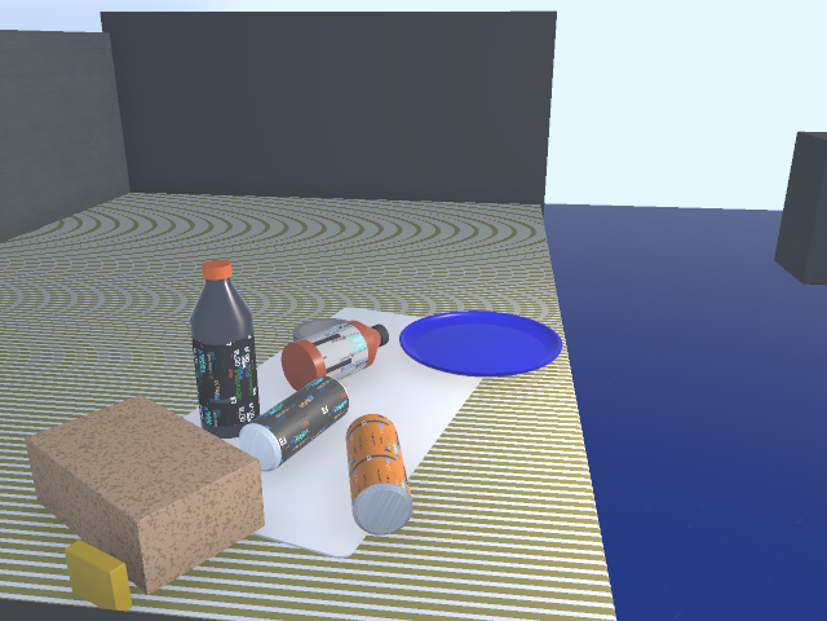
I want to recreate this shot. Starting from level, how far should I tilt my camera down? 20 degrees
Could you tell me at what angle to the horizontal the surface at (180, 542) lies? 90 degrees
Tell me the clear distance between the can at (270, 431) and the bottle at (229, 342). 3.2 centimeters
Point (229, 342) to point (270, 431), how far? 11.0 centimeters
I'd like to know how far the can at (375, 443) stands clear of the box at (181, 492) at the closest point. 7.8 centimeters
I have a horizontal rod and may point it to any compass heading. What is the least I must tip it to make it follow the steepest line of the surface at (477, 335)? 0 degrees
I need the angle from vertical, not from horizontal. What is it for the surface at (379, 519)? 0 degrees
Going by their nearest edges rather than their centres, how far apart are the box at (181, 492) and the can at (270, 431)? 4.6 centimeters
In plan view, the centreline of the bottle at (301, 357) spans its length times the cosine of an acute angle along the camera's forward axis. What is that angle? 41 degrees
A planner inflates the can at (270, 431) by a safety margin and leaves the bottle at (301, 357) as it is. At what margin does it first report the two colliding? 2.8 centimeters
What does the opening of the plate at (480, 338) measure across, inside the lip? 22.1 centimeters
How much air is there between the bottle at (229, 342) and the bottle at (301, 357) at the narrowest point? 7.0 centimeters
